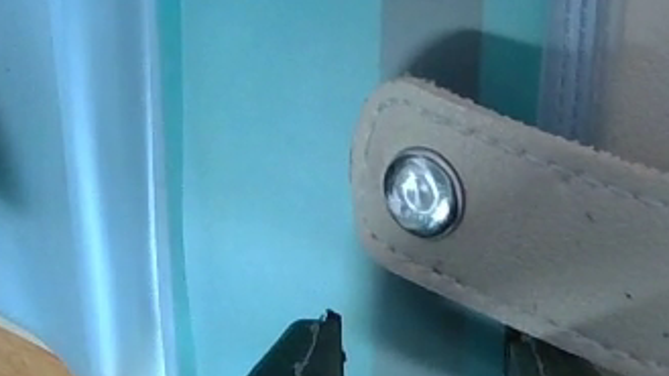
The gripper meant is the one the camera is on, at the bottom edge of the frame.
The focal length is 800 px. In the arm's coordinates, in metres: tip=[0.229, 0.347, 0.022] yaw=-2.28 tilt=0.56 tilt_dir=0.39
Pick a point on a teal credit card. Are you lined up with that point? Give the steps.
Teal credit card: at (265, 106)
Where the gripper would land: (437, 350)
Offset right in the image: about -0.025 m
Offset up in the image: about 0.027 m
Image right, in the arm's axes = (cos(yaw), sin(yaw)) = (cos(-2.28), sin(-2.28)) = (-0.651, -0.759)
Image up, in the arm's axes = (-sin(yaw), cos(yaw)) = (0.759, -0.651)
Move = offset right * image right + offset up * image up = -0.025 * (-0.651, -0.759) + 0.027 * (0.759, -0.651) = (0.037, 0.001) m
Target = tip + move = (0.229, 0.347) + (0.037, 0.001) = (0.266, 0.348) m
Length of the move = sqrt(0.037^2 + 0.001^2) = 0.037 m
Lined up (within 0.02 m)? 0.037 >= 0.02, so no
